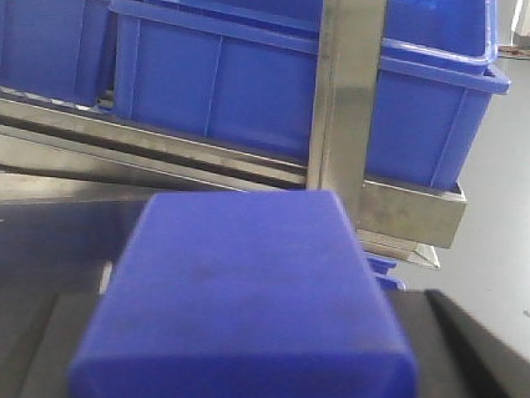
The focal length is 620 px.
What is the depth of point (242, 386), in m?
0.07
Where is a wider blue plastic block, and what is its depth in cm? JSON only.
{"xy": [243, 357], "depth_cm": 7.3}
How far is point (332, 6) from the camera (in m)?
0.62
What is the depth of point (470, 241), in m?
2.02
